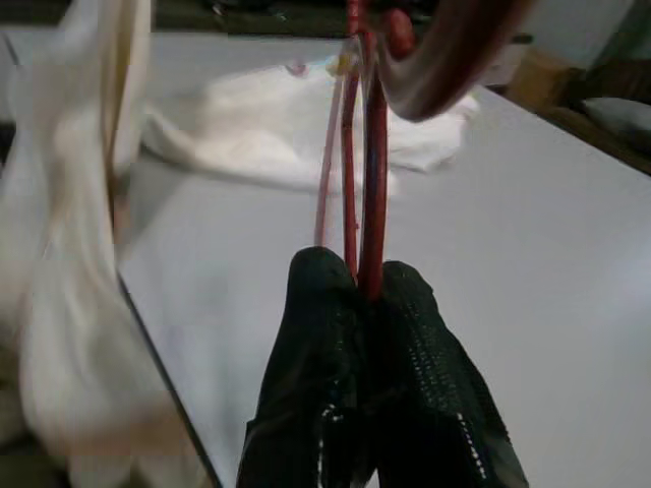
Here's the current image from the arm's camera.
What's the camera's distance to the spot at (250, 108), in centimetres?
Around 37.0 centimetres.
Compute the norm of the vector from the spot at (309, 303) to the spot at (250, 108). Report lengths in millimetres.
That's roughly 333 millimetres.
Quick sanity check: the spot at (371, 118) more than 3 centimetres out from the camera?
yes
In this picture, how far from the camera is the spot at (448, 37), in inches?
Somewhere near 2.0 inches.
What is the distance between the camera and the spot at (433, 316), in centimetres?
Approximately 7.2 centimetres.
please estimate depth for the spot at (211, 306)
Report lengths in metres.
0.251 metres.
